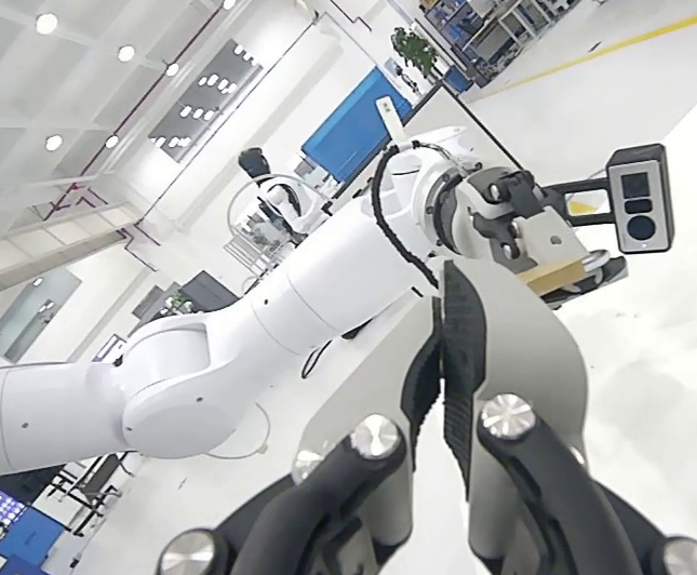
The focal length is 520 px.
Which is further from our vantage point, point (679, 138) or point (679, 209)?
point (679, 138)

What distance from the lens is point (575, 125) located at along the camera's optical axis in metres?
2.982

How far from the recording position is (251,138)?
5.937 metres

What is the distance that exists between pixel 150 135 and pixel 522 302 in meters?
6.494

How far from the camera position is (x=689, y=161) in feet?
1.711

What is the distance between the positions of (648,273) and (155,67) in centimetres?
635.1

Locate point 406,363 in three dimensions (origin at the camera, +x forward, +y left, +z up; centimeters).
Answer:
(10.6, -1.2, -1.5)

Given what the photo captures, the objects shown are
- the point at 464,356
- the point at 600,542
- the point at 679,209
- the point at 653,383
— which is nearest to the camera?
the point at 600,542

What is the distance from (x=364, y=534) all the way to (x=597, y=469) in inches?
13.49

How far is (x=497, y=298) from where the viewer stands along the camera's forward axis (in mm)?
107

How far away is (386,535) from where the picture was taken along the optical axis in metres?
0.087

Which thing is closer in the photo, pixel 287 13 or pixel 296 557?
pixel 296 557

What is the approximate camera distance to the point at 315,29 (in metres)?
5.896

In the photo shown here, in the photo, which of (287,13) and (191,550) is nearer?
(191,550)

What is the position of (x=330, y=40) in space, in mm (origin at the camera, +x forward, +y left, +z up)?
(5901, 203, 2806)

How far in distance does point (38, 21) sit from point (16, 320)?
3.019 metres

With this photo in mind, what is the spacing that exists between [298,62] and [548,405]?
6.390 meters

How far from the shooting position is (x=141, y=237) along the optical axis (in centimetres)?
589.6

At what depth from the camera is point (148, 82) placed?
5.891 metres

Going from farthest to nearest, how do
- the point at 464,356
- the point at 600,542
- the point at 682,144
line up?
the point at 682,144 > the point at 464,356 > the point at 600,542

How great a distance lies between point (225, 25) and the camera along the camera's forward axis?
5.901 metres

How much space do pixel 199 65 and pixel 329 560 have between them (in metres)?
6.590

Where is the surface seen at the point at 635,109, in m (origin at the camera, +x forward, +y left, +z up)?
(2.428, -1.428, 0.897)
